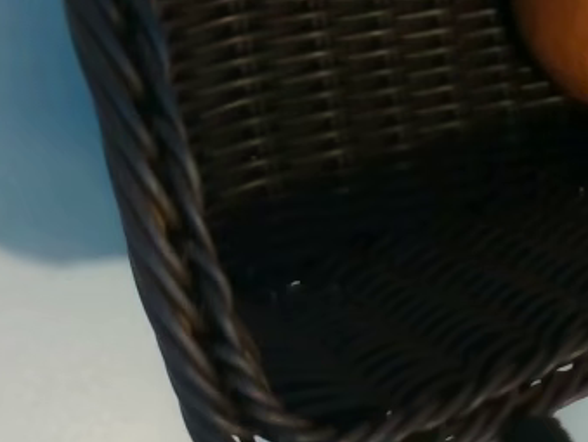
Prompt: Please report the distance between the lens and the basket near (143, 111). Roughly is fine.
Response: Roughly 10 cm.

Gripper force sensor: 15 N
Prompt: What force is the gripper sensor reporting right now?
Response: The gripper force sensor reads 15 N.

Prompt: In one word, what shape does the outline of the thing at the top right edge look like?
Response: Round

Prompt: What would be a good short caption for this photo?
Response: Inside a dark wicker basket

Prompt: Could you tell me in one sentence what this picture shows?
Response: It shows a close view into a dark woven basket on a pale surface, with a smooth orange-brown object partly visible at the upper right.

